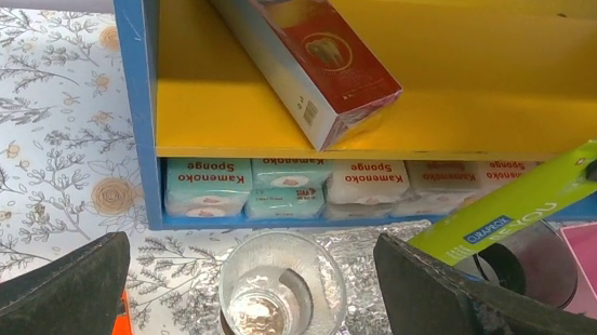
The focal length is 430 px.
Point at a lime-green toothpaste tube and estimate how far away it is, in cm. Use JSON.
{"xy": [557, 184], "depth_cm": 19.9}
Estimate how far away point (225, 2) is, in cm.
30.7
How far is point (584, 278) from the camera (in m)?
0.359
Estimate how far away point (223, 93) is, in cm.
29.4
